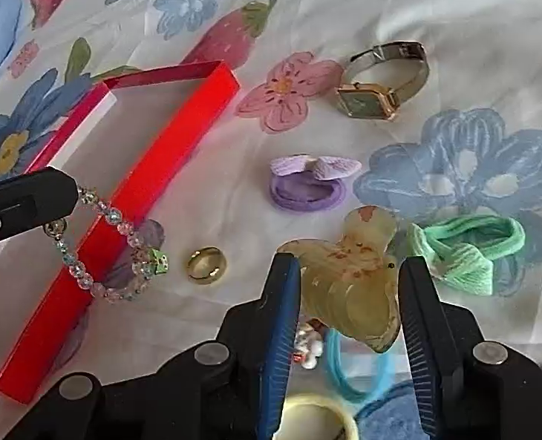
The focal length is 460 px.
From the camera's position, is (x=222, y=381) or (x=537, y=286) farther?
(x=537, y=286)

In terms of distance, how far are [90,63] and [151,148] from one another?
1.080 feet

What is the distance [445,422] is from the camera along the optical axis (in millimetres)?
66

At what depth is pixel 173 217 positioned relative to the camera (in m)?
0.30

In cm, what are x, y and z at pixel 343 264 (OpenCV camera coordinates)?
(2.1, 1.4, 13.5)

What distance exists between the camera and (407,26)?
0.947 feet

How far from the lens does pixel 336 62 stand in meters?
0.31

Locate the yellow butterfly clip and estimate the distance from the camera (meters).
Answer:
[355,279], 0.132 meters

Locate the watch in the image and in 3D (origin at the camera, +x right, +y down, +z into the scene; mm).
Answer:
[381, 86], at (65, -79, 259)

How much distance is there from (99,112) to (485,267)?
1.412ft

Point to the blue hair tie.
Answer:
(358, 372)

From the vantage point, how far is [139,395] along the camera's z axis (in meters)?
0.07

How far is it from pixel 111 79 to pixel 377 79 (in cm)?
31.4

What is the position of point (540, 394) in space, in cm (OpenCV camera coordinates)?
(4.1, 3.0, 6.0)

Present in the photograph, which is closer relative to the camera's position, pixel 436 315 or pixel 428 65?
pixel 436 315

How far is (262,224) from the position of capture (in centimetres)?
25.5

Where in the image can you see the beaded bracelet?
(106, 249)

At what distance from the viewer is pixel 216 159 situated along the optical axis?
31.1 cm

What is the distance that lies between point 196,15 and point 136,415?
49.8cm

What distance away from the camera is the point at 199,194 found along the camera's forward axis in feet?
0.98

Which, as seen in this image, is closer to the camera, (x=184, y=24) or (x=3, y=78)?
(x=184, y=24)
